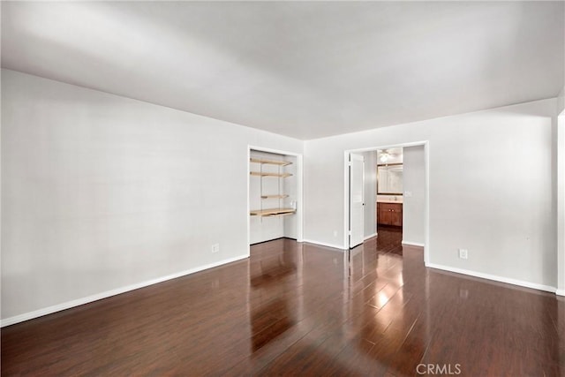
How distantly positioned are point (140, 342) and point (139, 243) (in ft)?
4.93

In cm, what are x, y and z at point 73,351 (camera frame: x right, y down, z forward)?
(-180, 141, 205)

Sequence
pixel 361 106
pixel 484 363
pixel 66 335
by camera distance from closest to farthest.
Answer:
1. pixel 484 363
2. pixel 66 335
3. pixel 361 106

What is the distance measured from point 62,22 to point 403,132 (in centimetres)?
473

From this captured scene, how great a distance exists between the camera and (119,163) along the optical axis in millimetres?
3158

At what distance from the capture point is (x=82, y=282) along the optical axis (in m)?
2.87

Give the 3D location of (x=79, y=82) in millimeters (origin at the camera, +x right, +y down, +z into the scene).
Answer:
(-2334, -1215, 2738)

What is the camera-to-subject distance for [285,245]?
565cm

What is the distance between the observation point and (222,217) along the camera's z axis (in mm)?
4316

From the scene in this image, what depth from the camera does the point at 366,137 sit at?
4973 millimetres

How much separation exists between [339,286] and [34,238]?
12.0 ft

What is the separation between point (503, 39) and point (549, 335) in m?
2.69

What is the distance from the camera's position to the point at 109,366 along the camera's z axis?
187 centimetres

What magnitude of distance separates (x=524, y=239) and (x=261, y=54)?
4.26 m

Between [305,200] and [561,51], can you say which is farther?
[305,200]

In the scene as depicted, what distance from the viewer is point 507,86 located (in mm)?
2814

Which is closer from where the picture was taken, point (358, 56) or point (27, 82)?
point (358, 56)

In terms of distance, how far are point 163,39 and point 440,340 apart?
351cm

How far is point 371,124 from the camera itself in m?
4.45

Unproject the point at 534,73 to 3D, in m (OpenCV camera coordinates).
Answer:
(2.63, -1.20, 2.49)

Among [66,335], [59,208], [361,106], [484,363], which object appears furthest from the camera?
[361,106]

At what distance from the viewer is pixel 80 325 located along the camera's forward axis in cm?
244
